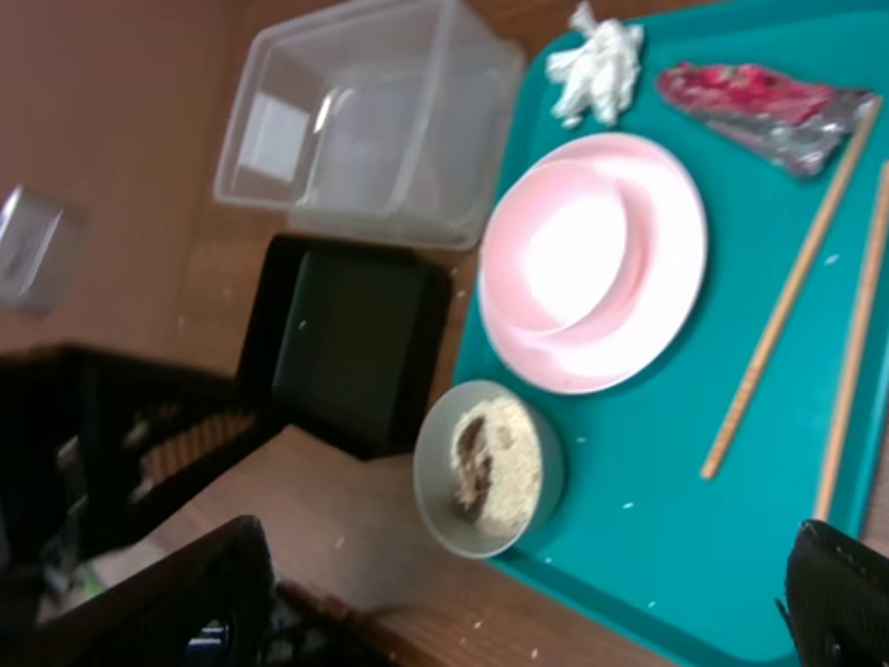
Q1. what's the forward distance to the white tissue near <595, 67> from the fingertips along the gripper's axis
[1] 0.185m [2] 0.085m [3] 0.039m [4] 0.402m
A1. 4

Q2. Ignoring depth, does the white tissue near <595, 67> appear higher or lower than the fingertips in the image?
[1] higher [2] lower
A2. 1

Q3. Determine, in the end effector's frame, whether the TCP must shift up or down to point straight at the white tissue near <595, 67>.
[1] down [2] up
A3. 2

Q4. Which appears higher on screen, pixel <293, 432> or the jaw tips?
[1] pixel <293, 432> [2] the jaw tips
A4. 1

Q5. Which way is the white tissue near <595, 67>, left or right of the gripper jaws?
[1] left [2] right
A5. 2

